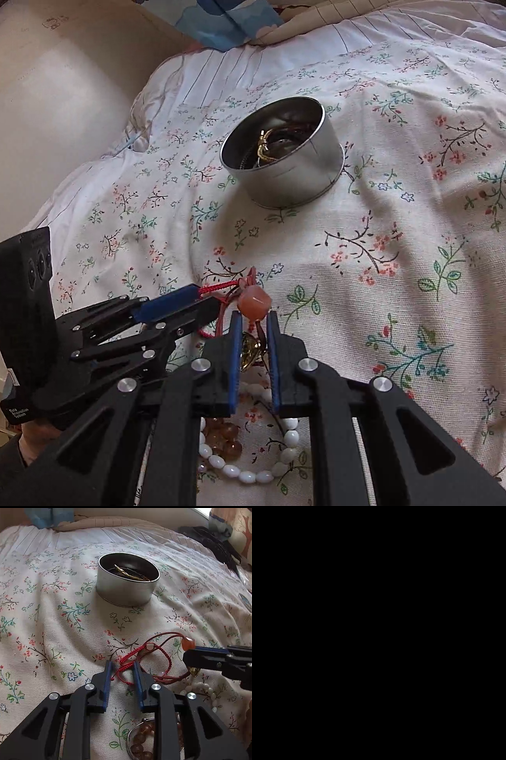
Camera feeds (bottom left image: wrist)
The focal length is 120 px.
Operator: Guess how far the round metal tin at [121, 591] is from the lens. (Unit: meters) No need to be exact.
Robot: 0.15m
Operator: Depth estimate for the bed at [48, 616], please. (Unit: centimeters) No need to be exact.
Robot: 13cm
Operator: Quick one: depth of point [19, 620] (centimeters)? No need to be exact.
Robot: 13cm
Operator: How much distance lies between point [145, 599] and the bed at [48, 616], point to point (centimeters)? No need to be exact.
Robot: 14cm
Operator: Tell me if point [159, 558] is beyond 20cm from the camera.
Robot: yes
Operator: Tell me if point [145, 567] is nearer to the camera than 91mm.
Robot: no
